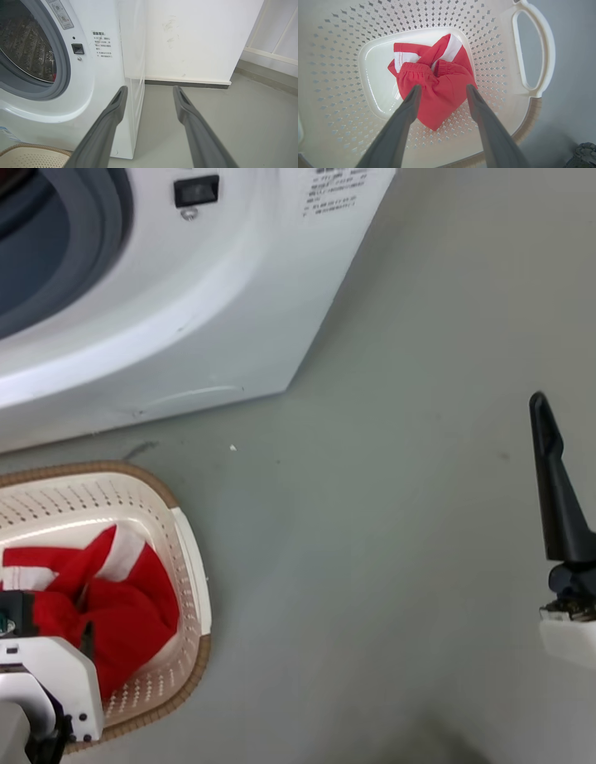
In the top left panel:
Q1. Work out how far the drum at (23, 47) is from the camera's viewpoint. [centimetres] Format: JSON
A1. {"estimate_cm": 51.3}

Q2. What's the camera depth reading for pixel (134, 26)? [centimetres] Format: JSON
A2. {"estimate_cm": 31.6}

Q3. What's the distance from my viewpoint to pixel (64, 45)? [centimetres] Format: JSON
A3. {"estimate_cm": 24.2}

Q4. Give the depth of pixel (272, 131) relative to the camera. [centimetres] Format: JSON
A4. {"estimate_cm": 61.5}

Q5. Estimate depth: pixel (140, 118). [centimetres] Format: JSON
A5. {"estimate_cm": 69.1}

